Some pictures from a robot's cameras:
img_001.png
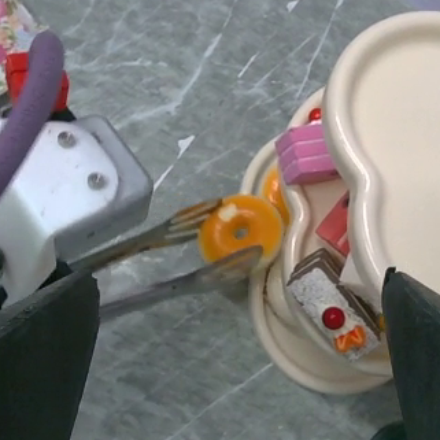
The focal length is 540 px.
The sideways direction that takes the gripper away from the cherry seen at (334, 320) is left.
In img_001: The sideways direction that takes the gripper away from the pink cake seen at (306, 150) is left.
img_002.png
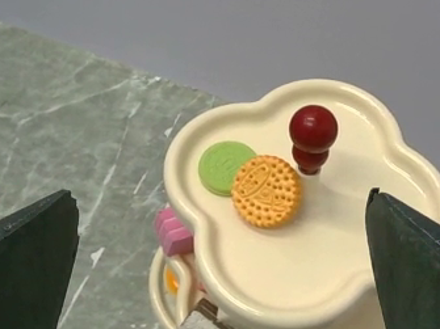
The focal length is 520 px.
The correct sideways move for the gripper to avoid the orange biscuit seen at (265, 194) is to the left.
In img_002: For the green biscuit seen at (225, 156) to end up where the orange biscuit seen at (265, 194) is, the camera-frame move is 2.8 centimetres to the right, 2.4 centimetres down and 3.6 centimetres back.
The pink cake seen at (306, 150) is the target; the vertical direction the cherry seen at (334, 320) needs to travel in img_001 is up.
